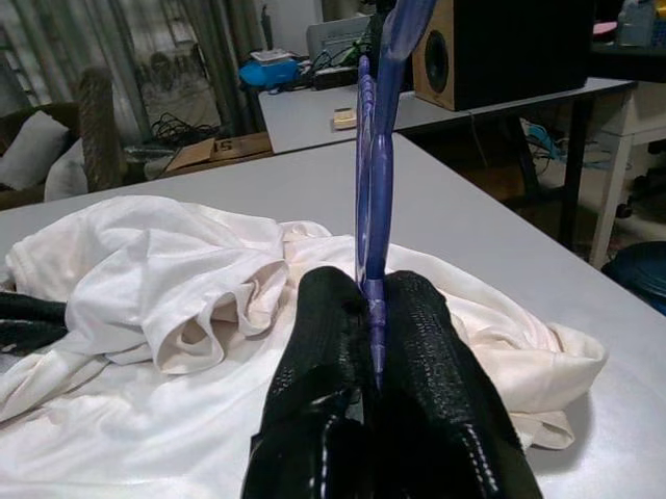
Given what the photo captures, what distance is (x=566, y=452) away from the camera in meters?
0.198

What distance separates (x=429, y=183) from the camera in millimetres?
524

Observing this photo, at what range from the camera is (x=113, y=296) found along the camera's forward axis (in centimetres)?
28.8

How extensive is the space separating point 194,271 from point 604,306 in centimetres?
28.1

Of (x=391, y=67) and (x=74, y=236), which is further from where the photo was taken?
(x=74, y=236)

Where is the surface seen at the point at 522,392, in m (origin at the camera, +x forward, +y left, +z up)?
(0.193, -0.087, -0.067)

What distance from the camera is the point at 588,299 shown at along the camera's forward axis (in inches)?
11.65

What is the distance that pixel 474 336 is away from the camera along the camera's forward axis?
22.5cm

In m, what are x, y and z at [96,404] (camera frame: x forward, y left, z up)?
(0.249, 0.139, -0.093)

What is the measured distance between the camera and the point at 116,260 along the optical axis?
0.303 meters

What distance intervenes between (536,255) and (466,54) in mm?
543

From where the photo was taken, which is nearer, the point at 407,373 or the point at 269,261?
the point at 407,373

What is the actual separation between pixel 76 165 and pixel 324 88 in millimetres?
752

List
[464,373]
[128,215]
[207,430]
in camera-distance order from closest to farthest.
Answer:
[464,373] → [207,430] → [128,215]

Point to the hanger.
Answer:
(375, 155)

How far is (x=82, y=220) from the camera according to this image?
36.7 cm

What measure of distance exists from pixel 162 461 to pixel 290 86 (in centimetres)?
124.2

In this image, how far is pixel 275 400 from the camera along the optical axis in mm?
62
